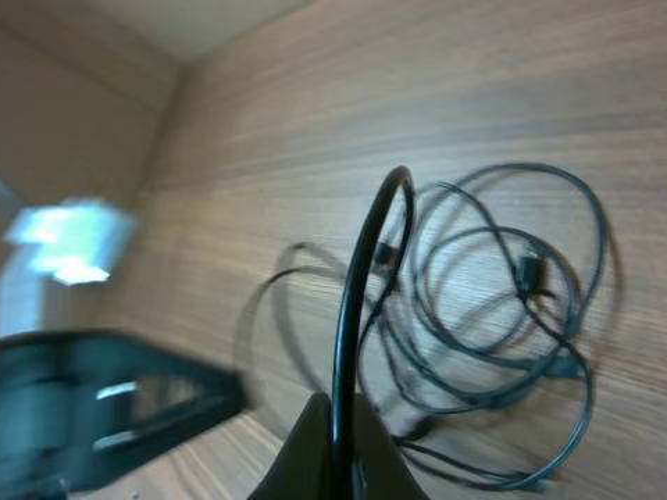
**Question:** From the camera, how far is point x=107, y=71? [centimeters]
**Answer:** Estimated at 80.5 cm.

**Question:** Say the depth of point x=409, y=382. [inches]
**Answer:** The depth is 13.1 in.

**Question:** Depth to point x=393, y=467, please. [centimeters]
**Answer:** That's 6.2 cm.

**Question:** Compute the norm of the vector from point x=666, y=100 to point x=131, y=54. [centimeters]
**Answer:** Roughly 84.9 cm.

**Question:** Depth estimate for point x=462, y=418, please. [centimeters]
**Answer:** Close to 29.7 cm.

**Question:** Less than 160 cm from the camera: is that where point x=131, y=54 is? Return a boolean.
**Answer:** True

